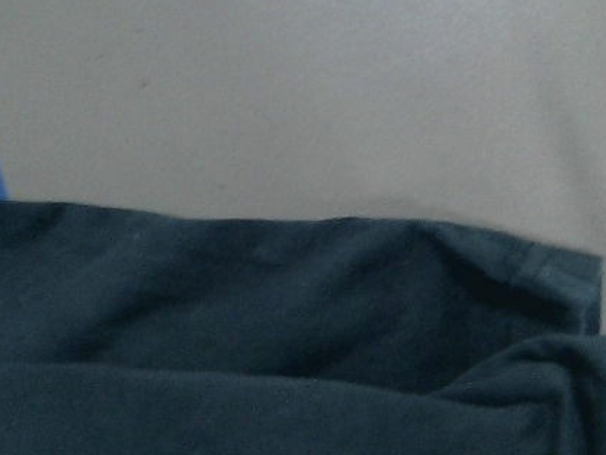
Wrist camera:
| the spot at <67, 156> z distance from camera | 26 cm. |
| the spot at <334, 64> camera range | 25 cm. |
| the spot at <324, 335> camera range | 23 cm. |
| line length the spot at <67, 156> to the spot at <382, 189> | 12 cm. |
| depth at the spot at <449, 180> | 24 cm. |
| range to the spot at <382, 189> | 24 cm. |
| the spot at <490, 212> depth from viewpoint | 24 cm. |
| distance camera to the spot at <70, 307> | 25 cm. |
